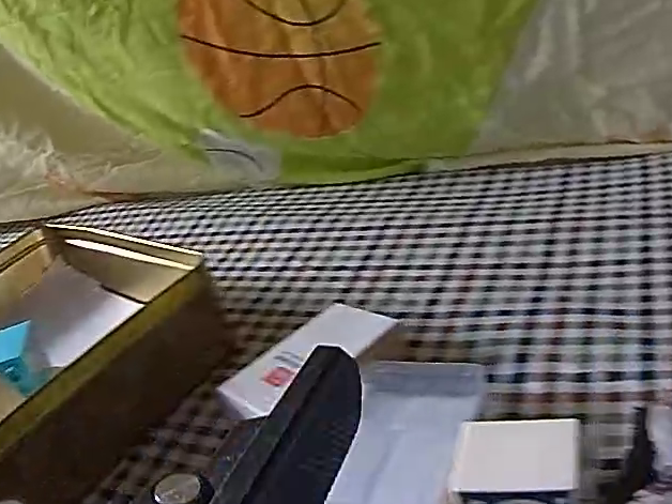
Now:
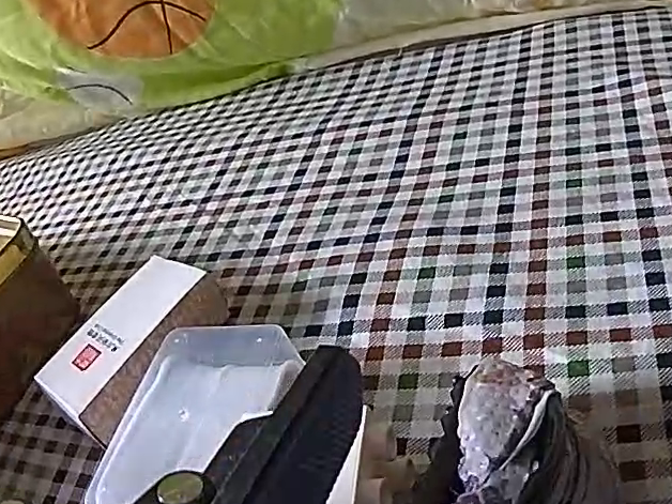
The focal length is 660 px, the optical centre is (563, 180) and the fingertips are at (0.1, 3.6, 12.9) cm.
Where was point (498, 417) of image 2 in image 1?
out of view
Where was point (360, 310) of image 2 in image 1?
[530, 365]
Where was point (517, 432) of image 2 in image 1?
out of view
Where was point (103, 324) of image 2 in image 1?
[293, 352]
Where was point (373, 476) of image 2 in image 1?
[586, 472]
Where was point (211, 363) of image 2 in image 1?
[416, 391]
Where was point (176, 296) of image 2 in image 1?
[371, 337]
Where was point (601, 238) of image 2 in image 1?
out of view
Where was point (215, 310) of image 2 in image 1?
[401, 353]
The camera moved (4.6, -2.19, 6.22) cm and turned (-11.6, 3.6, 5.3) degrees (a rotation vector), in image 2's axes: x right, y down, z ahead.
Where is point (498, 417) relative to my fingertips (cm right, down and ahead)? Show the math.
Same point in image 1: out of view, so can't triangulate
Estimated depth ≈ 14.8 cm
Right of the camera ≈ -1.5 cm
Down from the camera ≈ 5.6 cm
From the fingertips = (right, down, depth) - fingertips = (-1.5, 5.6, 14.8) - (0.1, 3.6, 12.9) = (-1.6, 2.0, 1.9) cm
Between the fingers? no
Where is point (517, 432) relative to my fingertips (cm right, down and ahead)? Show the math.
Same point in image 1: out of view, so can't triangulate
Estimated depth ≈ 14.3 cm
Right of the camera ≈ -1.0 cm
Down from the camera ≈ 5.8 cm
From the fingertips = (right, down, depth) - fingertips = (-1.0, 5.8, 14.3) - (0.1, 3.6, 12.9) = (-1.1, 2.2, 1.4) cm
Between the fingers? no
